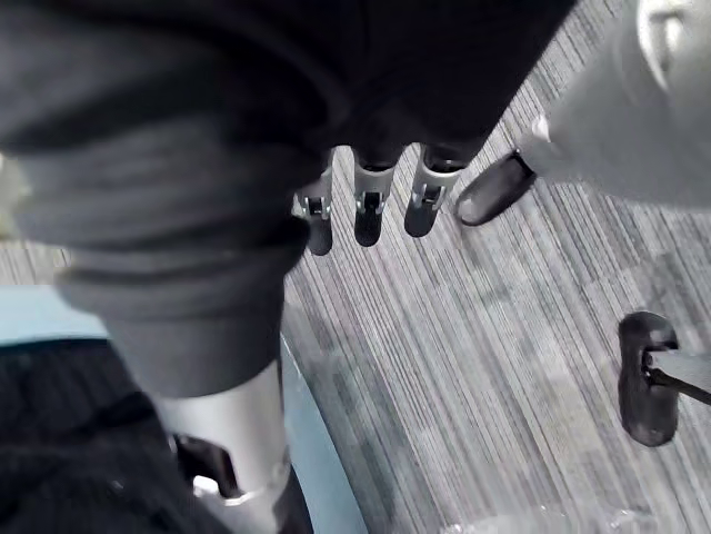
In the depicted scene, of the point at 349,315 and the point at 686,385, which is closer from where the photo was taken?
the point at 686,385

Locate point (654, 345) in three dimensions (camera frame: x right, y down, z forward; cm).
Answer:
(42.6, 9.2, 45.9)

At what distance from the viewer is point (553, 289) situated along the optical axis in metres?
0.522

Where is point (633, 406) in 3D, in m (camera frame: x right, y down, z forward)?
(0.417, 0.185, 0.482)

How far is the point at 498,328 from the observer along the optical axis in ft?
1.778

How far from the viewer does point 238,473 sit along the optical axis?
0.068 m

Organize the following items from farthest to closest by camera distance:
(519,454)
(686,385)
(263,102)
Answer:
(519,454)
(686,385)
(263,102)

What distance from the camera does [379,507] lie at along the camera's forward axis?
0.590 metres

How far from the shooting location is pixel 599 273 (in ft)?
1.659

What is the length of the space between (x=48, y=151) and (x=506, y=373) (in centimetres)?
60.2

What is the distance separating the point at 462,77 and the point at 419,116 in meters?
0.013

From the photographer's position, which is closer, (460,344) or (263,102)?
(263,102)

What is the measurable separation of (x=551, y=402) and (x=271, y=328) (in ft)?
1.957

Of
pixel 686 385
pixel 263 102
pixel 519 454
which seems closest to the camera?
pixel 263 102

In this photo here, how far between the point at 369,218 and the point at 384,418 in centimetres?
50.8

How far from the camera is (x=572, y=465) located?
51.5 cm

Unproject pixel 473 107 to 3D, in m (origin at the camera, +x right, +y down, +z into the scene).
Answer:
(0.030, -0.040, 0.078)

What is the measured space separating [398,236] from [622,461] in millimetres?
485

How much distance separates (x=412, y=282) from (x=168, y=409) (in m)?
0.535

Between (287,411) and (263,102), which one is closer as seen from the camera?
(263,102)

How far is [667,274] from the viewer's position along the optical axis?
484 millimetres

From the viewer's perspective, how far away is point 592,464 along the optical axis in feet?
1.668

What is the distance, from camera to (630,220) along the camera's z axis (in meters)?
0.494
